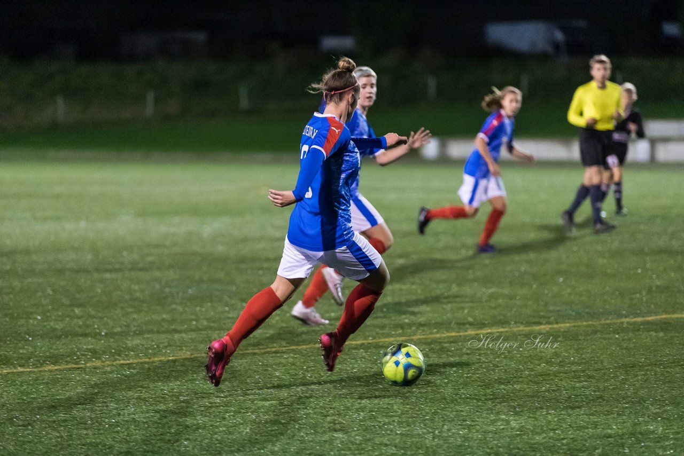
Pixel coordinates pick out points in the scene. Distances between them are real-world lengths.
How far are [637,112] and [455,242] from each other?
723cm

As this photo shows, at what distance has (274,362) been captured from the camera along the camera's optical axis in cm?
1201

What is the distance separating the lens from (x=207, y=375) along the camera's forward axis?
1054 cm

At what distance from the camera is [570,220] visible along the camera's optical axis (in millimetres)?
24547

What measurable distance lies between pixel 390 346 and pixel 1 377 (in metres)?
2.77

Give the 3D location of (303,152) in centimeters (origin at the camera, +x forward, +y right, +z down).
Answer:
(1049, -21, -40)

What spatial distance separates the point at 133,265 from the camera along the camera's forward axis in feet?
65.4

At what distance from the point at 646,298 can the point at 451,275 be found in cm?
307

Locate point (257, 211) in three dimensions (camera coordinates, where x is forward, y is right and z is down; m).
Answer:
(30.50, -1.32, -0.26)

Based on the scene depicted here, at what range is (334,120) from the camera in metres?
10.6

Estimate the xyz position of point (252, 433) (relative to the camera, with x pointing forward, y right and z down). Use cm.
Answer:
(917, -42, 97)

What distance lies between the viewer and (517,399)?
33.6 feet

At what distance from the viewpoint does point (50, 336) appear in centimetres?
1348

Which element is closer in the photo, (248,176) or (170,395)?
(170,395)

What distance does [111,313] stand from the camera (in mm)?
15156

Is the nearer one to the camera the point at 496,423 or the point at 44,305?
the point at 496,423

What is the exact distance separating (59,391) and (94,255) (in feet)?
35.4

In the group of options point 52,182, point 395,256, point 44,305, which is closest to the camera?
point 44,305

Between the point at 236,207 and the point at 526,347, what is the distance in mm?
19189

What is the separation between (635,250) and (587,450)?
13.2 meters

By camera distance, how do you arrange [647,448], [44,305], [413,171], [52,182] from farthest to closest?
1. [413,171]
2. [52,182]
3. [44,305]
4. [647,448]

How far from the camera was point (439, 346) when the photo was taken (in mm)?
12750

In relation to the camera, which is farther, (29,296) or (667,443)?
(29,296)
